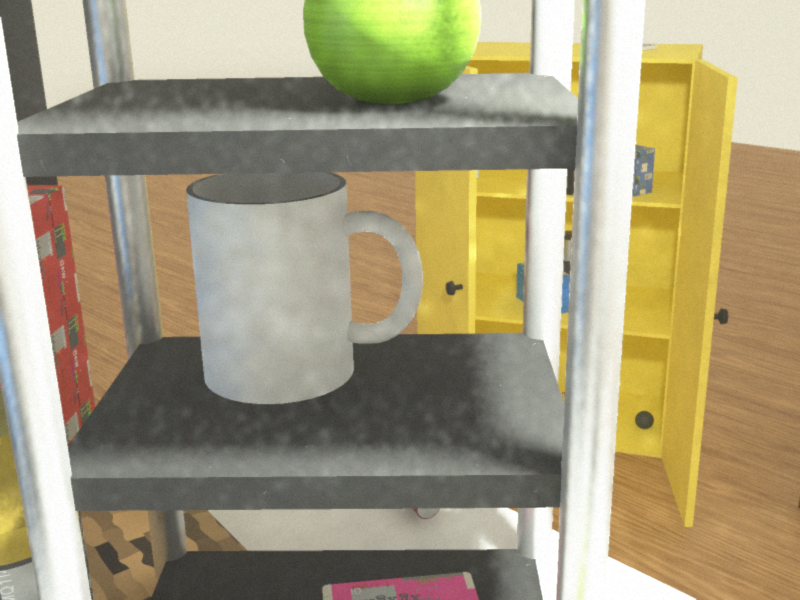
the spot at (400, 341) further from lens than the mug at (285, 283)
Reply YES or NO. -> YES
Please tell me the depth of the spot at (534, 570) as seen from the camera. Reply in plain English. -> The spot at (534, 570) sits about 559 millimetres away.
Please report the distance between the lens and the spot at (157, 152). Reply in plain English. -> About 345 millimetres from the camera.
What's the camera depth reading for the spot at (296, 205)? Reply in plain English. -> It's about 424 millimetres away.
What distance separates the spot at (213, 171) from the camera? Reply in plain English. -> Looks like 347 millimetres.
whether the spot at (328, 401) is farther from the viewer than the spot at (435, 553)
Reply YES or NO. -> NO
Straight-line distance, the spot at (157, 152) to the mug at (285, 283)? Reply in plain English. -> Straight line: 106 millimetres.
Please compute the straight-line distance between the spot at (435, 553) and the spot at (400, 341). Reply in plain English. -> approx 142 millimetres
